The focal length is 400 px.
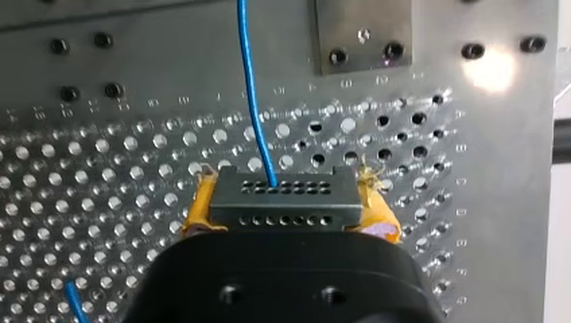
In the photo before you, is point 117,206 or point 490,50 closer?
point 490,50

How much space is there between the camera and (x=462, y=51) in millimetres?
229

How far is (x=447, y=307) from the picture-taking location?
0.29 m

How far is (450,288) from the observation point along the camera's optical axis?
282 millimetres

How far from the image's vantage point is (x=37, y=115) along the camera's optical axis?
0.886 ft

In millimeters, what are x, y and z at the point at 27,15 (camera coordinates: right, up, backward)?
(-163, 99, -254)

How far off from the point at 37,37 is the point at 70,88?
3.8 cm

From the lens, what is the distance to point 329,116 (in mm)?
248

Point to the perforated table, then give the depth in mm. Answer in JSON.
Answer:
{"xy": [101, 167], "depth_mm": 274}

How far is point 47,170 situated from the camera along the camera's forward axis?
279 millimetres

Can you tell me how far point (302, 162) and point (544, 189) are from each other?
151 mm

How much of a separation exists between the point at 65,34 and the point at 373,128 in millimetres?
200

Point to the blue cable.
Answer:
(253,101)

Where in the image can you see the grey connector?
[282, 197]

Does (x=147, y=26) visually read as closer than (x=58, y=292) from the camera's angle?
Yes

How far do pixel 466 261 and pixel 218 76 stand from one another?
0.20 meters

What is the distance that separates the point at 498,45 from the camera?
227 millimetres

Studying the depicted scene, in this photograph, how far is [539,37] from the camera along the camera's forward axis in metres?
0.22

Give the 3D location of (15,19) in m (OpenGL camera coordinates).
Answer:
(-0.172, 0.097, -0.256)
